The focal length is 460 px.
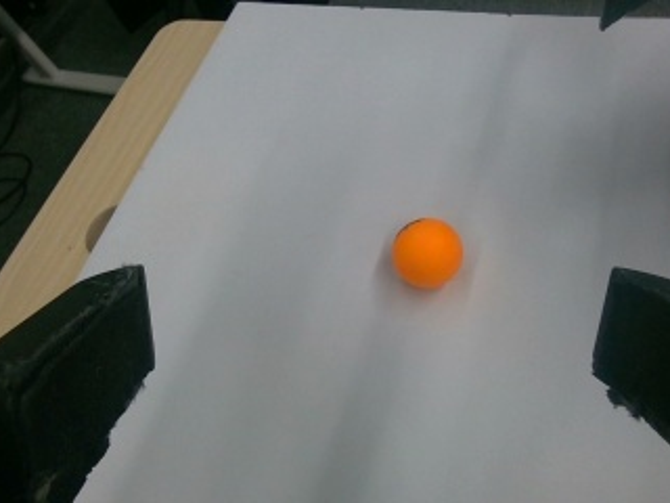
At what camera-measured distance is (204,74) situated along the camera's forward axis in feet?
1.311

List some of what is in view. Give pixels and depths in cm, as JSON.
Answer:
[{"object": "ball", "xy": [428, 252], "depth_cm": 24.7}]

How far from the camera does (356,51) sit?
37.4 cm

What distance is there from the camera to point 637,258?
0.261 metres

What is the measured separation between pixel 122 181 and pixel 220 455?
0.825 ft

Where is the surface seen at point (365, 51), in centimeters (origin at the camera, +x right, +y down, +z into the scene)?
(2.5, -16.4, 37.2)

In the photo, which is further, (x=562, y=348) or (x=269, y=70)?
(x=269, y=70)

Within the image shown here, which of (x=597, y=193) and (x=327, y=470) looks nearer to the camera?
(x=327, y=470)

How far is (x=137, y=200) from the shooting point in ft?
1.155

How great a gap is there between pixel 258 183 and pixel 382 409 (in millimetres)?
181

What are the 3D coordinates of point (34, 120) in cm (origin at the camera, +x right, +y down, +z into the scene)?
(-98.5, -42.9, 147.4)

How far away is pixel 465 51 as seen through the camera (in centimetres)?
35.2

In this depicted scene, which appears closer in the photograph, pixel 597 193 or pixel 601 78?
pixel 597 193

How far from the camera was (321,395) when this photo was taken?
0.261 meters

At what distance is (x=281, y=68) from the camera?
0.383 meters

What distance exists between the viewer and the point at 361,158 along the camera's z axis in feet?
1.076

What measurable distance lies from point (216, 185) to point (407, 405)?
0.208 m

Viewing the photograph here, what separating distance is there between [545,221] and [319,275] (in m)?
0.145
